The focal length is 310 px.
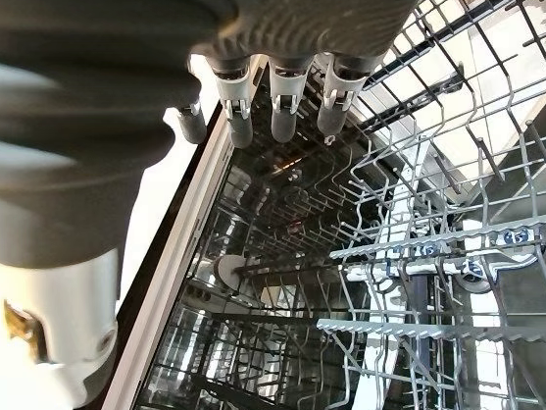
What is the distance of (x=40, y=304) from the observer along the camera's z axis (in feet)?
0.194

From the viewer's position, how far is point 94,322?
0.225ft

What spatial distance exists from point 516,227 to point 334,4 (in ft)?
0.813

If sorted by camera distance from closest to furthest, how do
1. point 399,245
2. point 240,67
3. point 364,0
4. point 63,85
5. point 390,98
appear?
1. point 63,85
2. point 364,0
3. point 240,67
4. point 399,245
5. point 390,98

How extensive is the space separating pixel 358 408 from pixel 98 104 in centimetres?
38.1

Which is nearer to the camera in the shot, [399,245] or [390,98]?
[399,245]

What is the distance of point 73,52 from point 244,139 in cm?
15.5

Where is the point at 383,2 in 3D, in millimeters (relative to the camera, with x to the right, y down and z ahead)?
(24, -44, 73)

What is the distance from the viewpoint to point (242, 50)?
8.0 cm

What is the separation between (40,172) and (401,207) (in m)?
0.421

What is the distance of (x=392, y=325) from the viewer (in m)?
0.269

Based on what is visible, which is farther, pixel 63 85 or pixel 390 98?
pixel 390 98

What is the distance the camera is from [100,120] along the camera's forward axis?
0.048 metres

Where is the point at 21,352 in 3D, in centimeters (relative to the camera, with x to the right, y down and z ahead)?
(-5.8, 3.4, 6.4)

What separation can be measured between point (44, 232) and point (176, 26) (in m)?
0.042

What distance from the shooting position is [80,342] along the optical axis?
6.9 cm

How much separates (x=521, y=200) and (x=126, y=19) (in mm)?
391

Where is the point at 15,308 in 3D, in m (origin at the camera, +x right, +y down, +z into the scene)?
(-0.054, 0.022, 0.059)

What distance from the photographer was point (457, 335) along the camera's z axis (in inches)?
8.91

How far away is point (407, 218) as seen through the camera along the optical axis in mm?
402

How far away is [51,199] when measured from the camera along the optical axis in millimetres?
48

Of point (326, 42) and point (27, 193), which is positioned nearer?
point (27, 193)

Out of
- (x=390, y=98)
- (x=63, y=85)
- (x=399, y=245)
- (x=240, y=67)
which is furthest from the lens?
(x=390, y=98)
